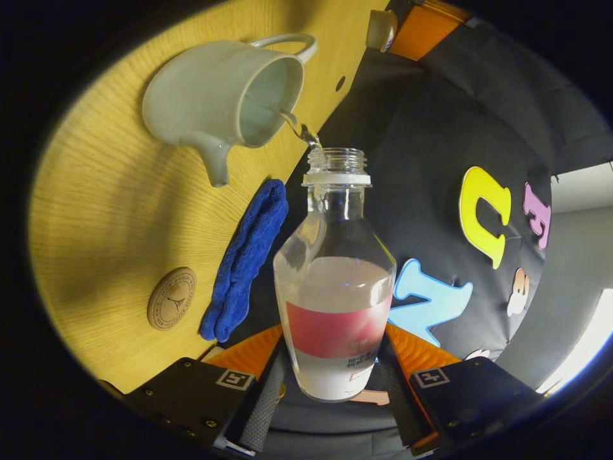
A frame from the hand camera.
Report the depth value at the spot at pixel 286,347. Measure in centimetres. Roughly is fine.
about 10 centimetres
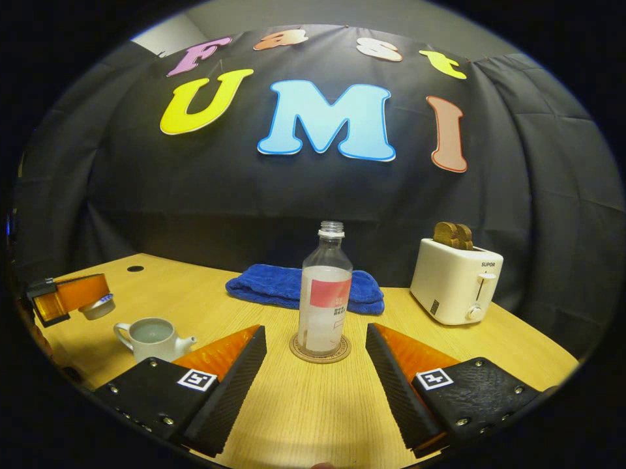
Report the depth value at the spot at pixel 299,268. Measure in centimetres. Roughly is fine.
about 52 centimetres
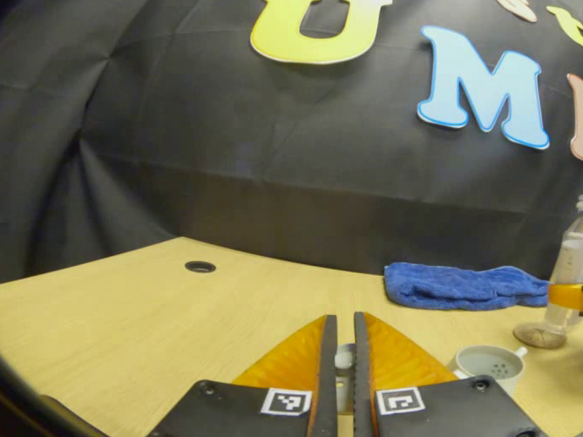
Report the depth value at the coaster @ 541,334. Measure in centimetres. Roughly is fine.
about 24 centimetres
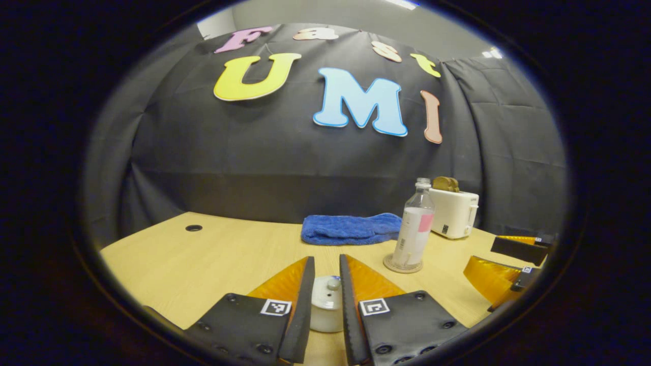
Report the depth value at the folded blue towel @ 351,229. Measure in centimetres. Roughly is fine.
about 46 centimetres
